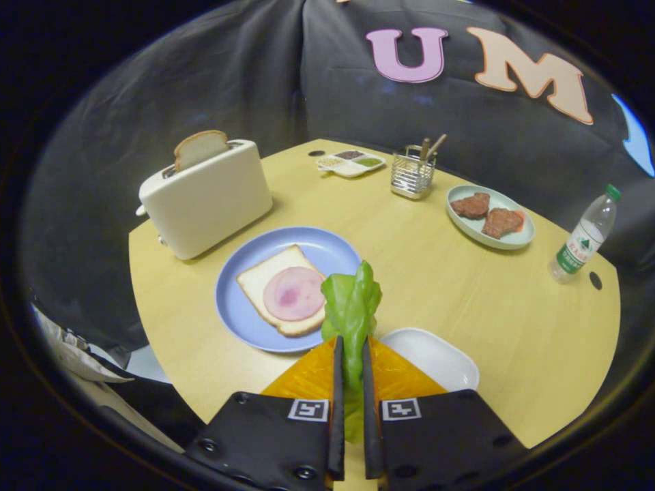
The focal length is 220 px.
Along the viewing direction, how far away is pixel (497, 249)? Estimated at 32.1 cm.
pixel (276, 329) further from lens than pixel (359, 344) yep
How far does the camera sit from pixel (170, 294)? I'd say 32.1 cm.
Determine whether pixel (421, 273) is positioned at a distance of less than 10 cm from the camera. nope
Give the depth of pixel (273, 344) relative to the camera. It's roughly 23.3 cm from the lens.
